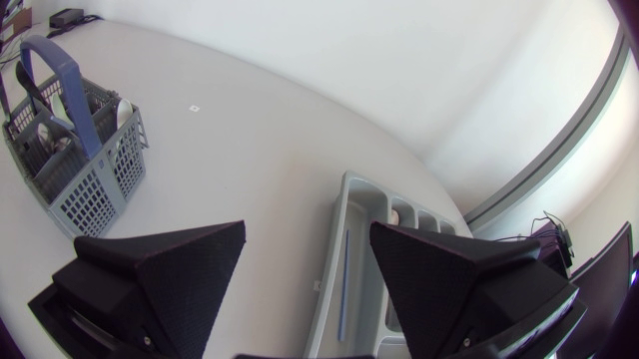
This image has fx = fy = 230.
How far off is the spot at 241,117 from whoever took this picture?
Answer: 426 mm
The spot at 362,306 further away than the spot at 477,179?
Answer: no
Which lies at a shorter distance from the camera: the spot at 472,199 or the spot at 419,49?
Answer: the spot at 419,49
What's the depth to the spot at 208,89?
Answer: 439 mm
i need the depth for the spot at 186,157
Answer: 318 mm
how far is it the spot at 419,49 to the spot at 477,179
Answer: 563 mm
